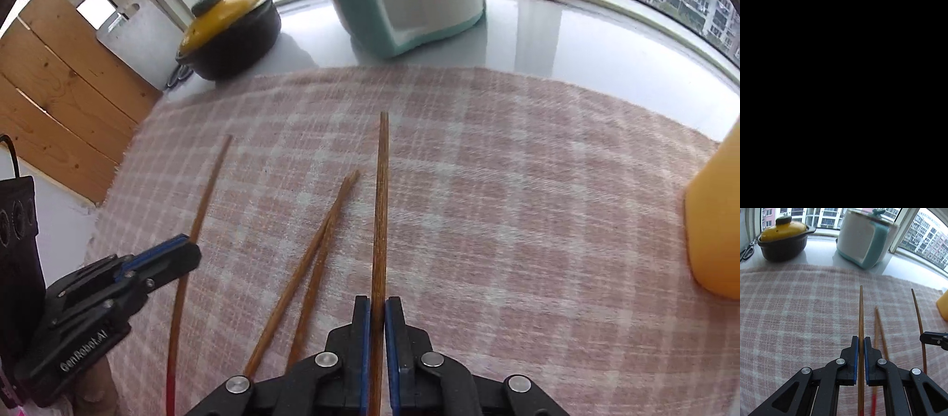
I need to know: is the pink checked cloth near 788,315 over 0.1 meters from the camera? True or false?
Answer: True.
Need depth of the yellow lid near 783,230 from the camera.
Answer: 0.19 meters.
If you stretched a string from the pink checked cloth near 788,315 straight to the yellow lid near 783,230, how long would it be?
Answer: 0.21 meters.
Roughly how far is pixel 881,291 from pixel 826,332 in the actual scene?
Answer: 0.17 meters.
Is pixel 812,391 nearer to the camera than pixel 905,322, or the other way round?
Answer: Pixel 812,391.
I'm trying to figure out if pixel 826,332 or pixel 932,255 is closer to the camera. Which?
Answer: Pixel 826,332.
What's the z-distance of pixel 881,291 from the camera?
Answer: 0.26 meters.
Find the distance between pixel 873,246 and the camera.
Answer: 0.21 meters.
